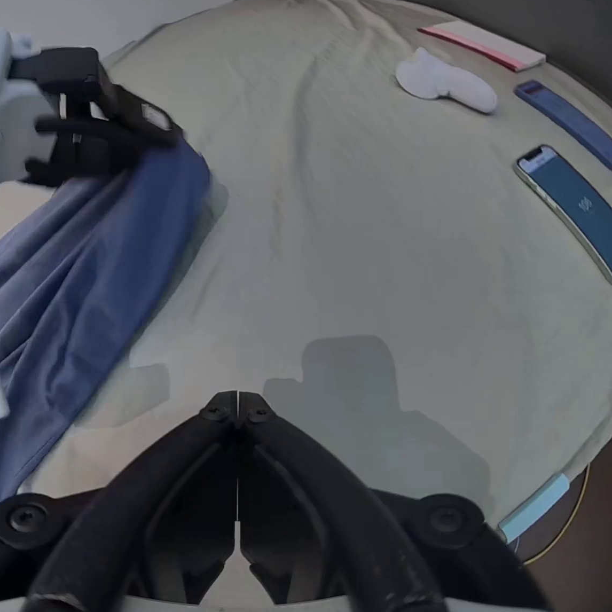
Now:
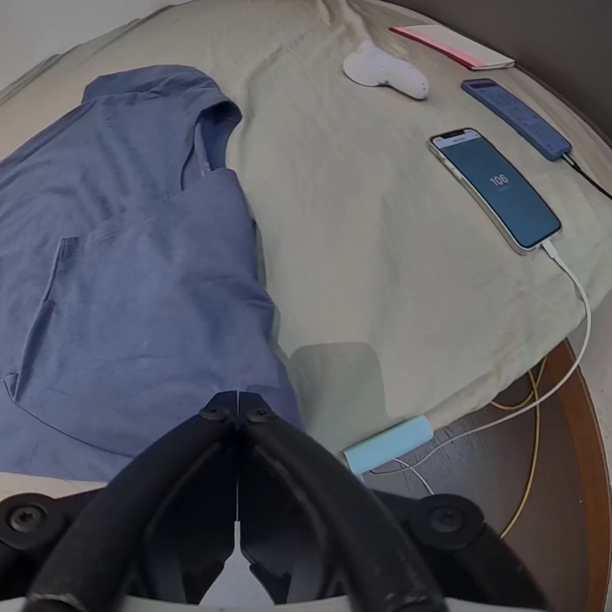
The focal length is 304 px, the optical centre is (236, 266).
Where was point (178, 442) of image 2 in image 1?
on the gripper
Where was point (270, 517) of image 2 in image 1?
on the gripper
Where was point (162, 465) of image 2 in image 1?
on the gripper
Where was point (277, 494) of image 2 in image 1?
on the gripper
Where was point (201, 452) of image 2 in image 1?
on the gripper
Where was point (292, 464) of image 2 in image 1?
on the gripper
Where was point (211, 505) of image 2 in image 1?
on the gripper
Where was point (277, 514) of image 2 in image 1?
on the gripper
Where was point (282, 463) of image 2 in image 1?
on the gripper
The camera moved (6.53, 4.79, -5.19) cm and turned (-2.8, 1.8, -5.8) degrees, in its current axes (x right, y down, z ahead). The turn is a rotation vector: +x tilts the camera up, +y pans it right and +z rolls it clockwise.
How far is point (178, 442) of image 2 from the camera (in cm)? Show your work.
Same point in image 1: it moves with the camera, so can't triangulate
Depth by eye ~ 7.3 cm
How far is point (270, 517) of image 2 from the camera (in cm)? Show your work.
Same point in image 1: it moves with the camera, so can't triangulate
Depth by eye ~ 6.6 cm
